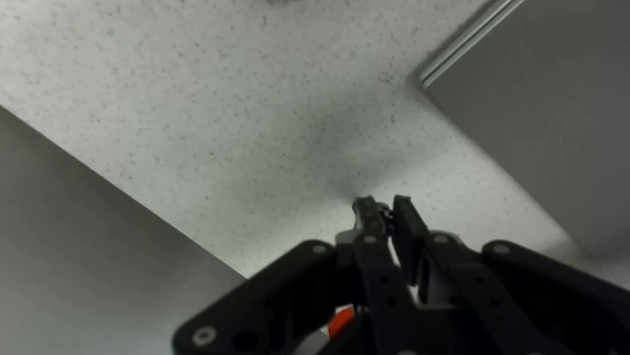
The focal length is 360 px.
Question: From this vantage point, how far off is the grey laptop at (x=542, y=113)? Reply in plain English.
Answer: It's 24.3 cm away.

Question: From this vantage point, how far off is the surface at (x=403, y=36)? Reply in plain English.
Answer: It's 20.0 cm away.

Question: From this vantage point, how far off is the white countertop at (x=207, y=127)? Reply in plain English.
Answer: It's 21.7 cm away.

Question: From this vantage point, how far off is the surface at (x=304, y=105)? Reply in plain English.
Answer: It's 21.9 cm away.

